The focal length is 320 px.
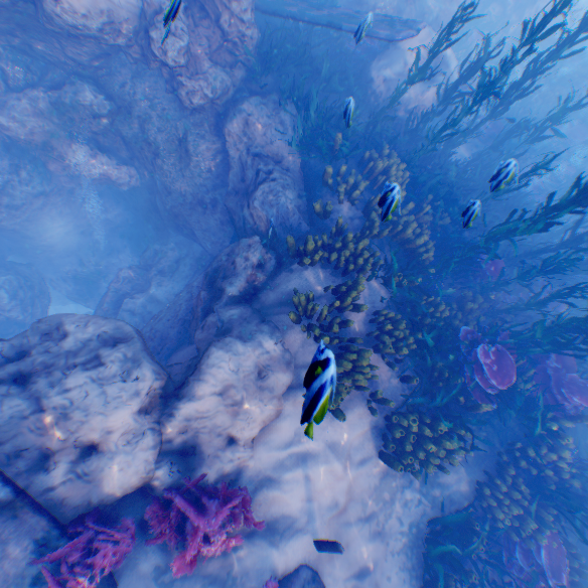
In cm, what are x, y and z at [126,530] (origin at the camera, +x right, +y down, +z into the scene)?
(-250, 351, 493)

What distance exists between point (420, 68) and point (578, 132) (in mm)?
12498

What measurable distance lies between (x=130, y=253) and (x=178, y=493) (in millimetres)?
13094

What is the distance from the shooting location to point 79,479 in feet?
16.0

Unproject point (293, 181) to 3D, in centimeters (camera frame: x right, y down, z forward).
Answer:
(-1, -299, 843)

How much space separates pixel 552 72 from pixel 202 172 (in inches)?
694

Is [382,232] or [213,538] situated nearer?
[213,538]

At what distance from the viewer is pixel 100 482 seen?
4.89 meters

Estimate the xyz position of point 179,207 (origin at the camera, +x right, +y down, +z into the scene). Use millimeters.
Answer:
(-3847, -2920, 10752)

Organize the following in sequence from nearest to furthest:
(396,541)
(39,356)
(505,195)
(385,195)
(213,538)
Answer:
(385,195) < (213,538) < (39,356) < (396,541) < (505,195)

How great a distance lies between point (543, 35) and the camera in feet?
19.7

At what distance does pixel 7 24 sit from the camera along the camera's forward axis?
7817 mm

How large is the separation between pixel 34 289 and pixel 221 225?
8.13 m

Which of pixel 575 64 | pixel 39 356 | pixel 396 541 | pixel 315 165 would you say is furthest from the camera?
pixel 575 64

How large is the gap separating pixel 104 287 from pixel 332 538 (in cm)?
1554

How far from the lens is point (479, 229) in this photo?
33.1 feet

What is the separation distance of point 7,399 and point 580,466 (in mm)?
11879

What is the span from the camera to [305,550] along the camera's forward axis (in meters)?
5.79

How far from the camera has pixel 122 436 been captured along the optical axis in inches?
205

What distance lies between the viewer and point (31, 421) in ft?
16.3

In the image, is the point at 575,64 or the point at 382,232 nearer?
the point at 382,232

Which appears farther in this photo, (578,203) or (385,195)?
(578,203)

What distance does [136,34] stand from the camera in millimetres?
7879
